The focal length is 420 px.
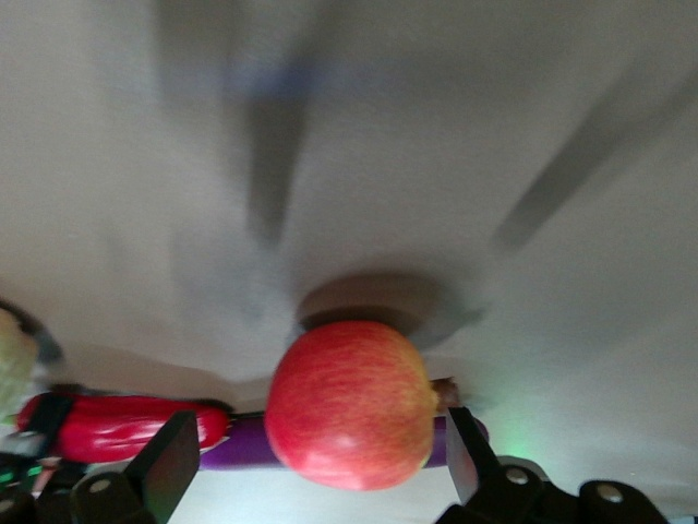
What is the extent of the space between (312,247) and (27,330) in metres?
0.17

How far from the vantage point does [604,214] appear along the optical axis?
0.15 metres

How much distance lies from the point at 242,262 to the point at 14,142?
0.274ft

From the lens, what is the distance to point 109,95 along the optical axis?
0.385 ft

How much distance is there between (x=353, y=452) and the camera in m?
0.17

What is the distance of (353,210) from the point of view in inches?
5.88

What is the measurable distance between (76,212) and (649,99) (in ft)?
0.62

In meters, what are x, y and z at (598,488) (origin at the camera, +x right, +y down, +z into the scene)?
(0.058, 0.053, 0.098)

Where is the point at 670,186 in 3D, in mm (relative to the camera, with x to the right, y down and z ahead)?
(104, -25, 136)

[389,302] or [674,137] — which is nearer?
[674,137]

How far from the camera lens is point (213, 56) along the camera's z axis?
10.8 centimetres

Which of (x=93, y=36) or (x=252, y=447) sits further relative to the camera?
(x=252, y=447)

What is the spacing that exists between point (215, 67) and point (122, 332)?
16.8cm

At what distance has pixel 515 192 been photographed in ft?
0.46

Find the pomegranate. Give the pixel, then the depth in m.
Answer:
(351, 404), 0.165 m

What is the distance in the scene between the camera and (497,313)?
0.20m

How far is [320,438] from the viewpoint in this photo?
16.7cm

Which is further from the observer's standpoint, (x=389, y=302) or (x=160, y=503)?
(x=389, y=302)
